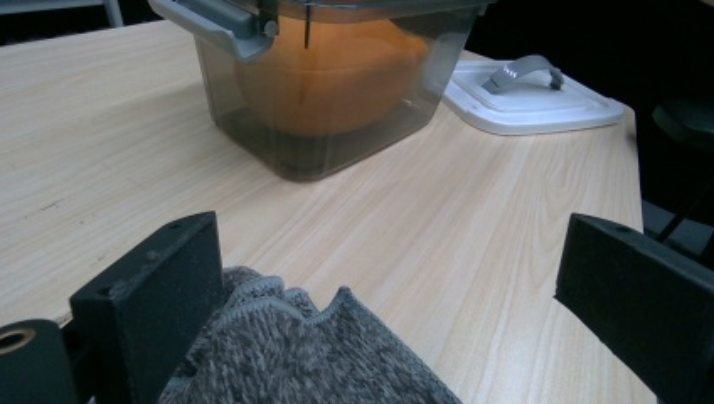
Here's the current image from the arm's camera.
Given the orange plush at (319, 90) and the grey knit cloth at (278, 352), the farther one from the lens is the orange plush.
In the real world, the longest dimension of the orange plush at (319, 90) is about 5in.
